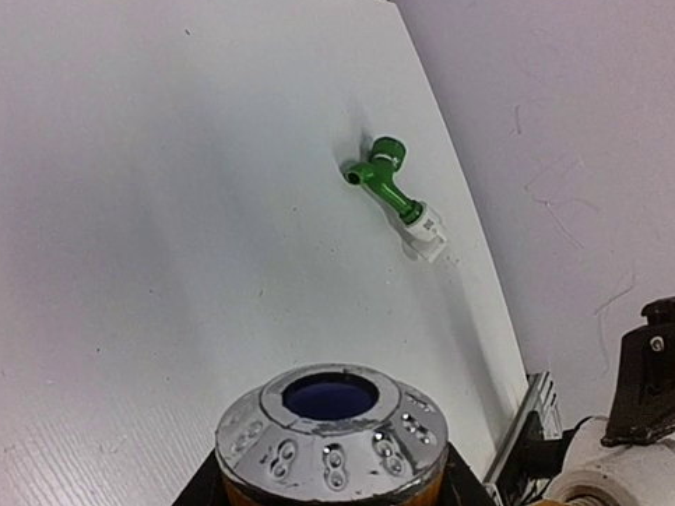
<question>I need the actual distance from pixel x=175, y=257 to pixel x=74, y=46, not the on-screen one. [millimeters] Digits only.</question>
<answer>168</answer>
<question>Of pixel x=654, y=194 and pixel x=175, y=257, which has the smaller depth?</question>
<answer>pixel x=175, y=257</answer>
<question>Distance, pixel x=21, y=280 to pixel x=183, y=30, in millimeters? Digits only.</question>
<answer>247</answer>
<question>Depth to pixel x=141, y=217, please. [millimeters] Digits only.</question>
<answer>300</answer>
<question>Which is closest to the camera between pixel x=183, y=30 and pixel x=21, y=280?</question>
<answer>pixel x=21, y=280</answer>
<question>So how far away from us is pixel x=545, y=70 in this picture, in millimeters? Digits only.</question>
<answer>651</answer>
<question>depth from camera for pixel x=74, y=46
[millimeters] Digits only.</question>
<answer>277</answer>
